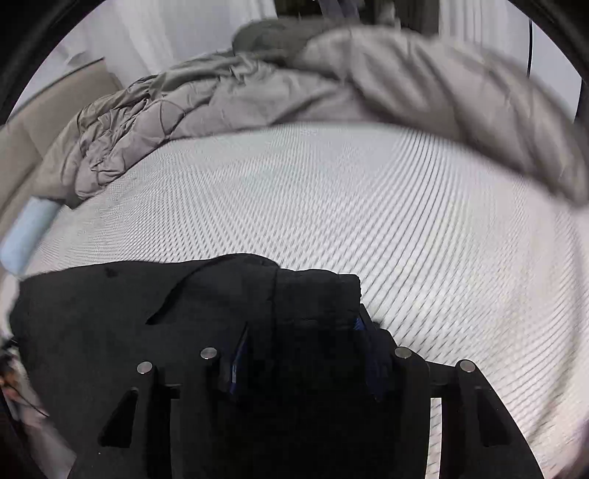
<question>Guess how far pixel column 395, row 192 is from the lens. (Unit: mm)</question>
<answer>242</answer>
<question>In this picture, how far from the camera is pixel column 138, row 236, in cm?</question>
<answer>26.7</answer>
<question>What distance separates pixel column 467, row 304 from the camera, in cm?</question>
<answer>15.0</answer>
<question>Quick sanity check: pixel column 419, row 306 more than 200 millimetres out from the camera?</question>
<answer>No.</answer>
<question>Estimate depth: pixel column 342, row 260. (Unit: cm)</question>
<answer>19.5</answer>
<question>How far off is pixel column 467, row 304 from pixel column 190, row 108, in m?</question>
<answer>0.714</answer>
